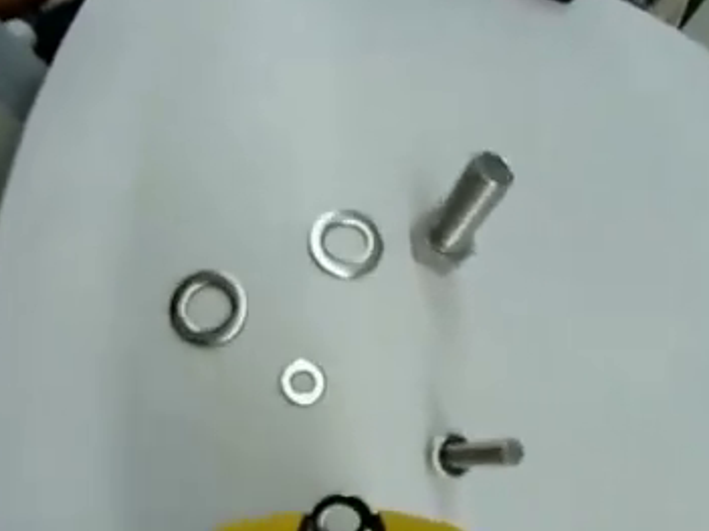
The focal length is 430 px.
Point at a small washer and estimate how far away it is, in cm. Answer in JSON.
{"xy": [356, 221], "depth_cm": 20.8}
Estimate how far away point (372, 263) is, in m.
0.202
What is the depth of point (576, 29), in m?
0.314
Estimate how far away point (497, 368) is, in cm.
19.4
